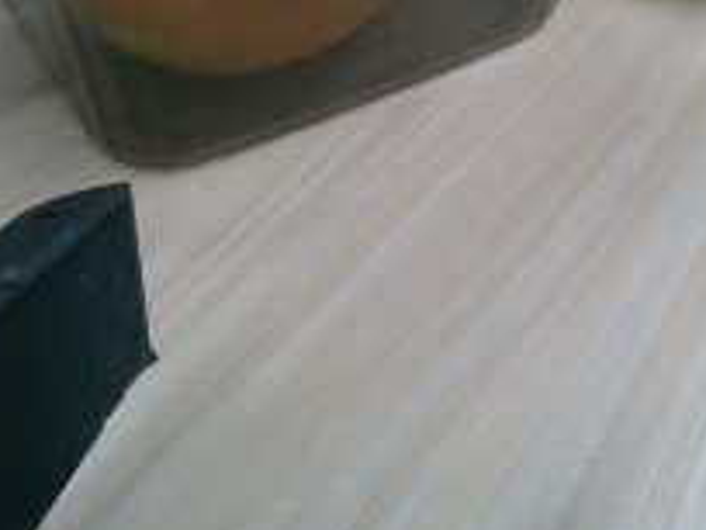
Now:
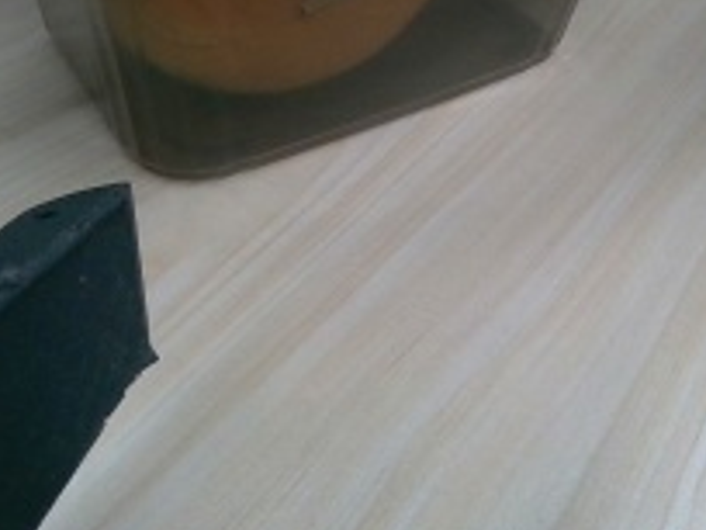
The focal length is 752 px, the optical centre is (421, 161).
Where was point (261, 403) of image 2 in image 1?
[238, 410]
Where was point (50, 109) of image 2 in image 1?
[12, 96]
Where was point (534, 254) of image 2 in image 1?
[529, 239]
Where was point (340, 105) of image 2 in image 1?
[320, 85]
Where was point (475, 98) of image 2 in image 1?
[465, 73]
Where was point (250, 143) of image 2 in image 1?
[225, 128]
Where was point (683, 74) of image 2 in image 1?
[684, 42]
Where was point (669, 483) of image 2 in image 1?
[675, 484]
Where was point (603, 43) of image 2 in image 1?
[600, 11]
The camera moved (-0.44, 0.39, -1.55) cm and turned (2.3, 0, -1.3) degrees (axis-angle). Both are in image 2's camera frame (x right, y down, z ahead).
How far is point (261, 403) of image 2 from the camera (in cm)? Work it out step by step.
Match in image 1: (238, 410)
Lens distortion: small
Without the rotation = (238, 410) rotated by (-2.3, 0, 1.3) degrees = (229, 440)
Parallax in y = 440 − 403 = 37 px
Pixels from centre = 440 − 161 = 279 px
Depth = (focal length × move down − pixels from centre × move ahead) / parallax = (752 × 0.39 − 279 × (-1.55)) / 37 = (293.28 − (-432.45)) / 37 = 725.73 / 37 = 19.6 cm
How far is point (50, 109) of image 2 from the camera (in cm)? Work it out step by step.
Match in image 1: (12, 96)
Lens distortion: small
Without the rotation = (12, 96) rotated by (-2.3, 0, 1.3) degrees = (14, 117)
Parallax in x = 14 − 50 = -36 px
Pixels from centre = 14 − 421 = -407 px
Depth = (focal length × move right − pixels from centre × move ahead) / parallax = (752 × (-0.44) − (-407) × (-1.55)) / (-36) = (-330.88 − 630.85) / (-36) = -961.73 / (-36) = 26.7 cm
